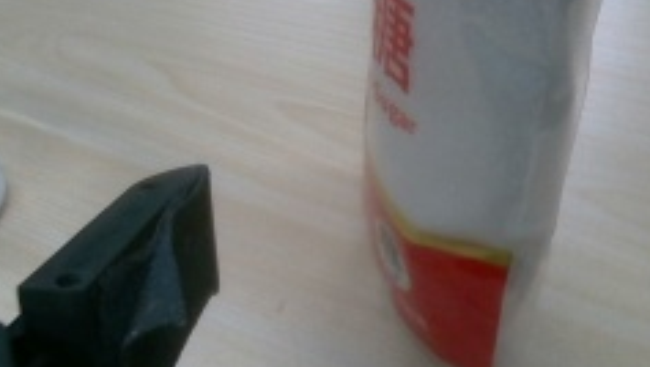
Which object lies further away from the lens, the surface at 220,310 or the red-and-white pouch @ 484,102?
the surface at 220,310
What's the range from the camera to the surface at 212,351, in inches?
7.7 in
Give me the depth of the surface at 91,349. Answer in inches.
2.7 in
